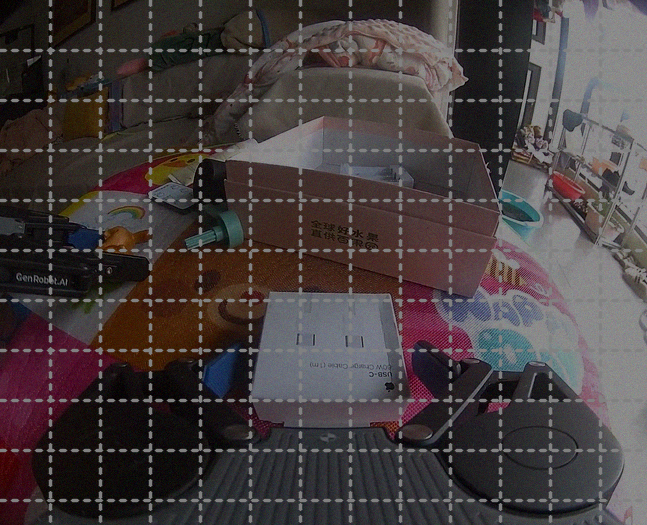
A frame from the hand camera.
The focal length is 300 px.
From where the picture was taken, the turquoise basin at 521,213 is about 1277 millimetres away.
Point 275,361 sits 121 millimetres from the camera.
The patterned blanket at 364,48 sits 400 millimetres from the camera.
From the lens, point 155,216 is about 273 millimetres away.
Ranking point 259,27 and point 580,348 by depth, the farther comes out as point 259,27.
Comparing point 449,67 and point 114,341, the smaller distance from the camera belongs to point 114,341.
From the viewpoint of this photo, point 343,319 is 149 millimetres away.
